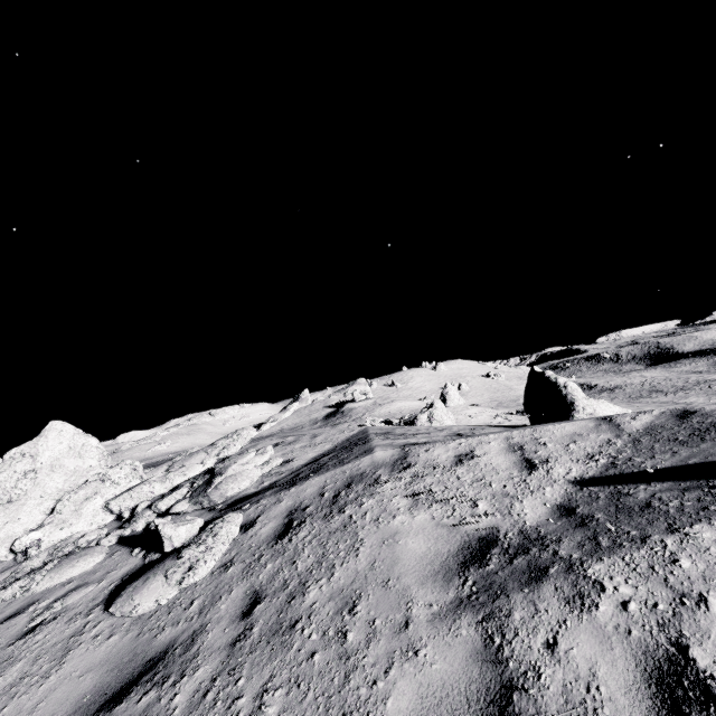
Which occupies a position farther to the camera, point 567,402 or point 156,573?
point 567,402

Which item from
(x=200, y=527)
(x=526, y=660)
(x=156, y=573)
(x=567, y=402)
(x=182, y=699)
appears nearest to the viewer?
(x=526, y=660)

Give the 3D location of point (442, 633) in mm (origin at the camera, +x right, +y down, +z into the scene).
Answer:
(752, 2454, 3186)

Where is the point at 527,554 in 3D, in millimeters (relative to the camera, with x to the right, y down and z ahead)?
(1850, 2143, 3908)

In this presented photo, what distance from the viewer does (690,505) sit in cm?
375

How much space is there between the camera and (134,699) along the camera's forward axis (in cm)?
376

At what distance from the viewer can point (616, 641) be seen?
2.69 meters

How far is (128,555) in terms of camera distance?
6977 millimetres

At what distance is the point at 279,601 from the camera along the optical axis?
4324 mm

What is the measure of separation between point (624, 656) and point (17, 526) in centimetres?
1328

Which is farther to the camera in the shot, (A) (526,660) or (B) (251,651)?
(B) (251,651)

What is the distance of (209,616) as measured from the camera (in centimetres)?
452

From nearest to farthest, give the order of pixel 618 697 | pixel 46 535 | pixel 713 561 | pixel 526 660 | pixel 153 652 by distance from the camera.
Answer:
pixel 618 697 < pixel 526 660 < pixel 713 561 < pixel 153 652 < pixel 46 535

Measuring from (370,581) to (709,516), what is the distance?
11.4 feet

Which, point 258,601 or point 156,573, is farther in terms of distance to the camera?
point 156,573

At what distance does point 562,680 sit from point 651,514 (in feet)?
7.21

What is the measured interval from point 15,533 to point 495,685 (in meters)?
12.3

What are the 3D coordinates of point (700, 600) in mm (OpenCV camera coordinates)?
(2651, 1872, 2768)

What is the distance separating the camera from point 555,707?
8.00 ft

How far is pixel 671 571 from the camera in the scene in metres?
3.05

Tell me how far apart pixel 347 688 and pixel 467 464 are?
3.85 m

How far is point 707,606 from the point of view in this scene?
271cm

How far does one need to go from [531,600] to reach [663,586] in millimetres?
1036
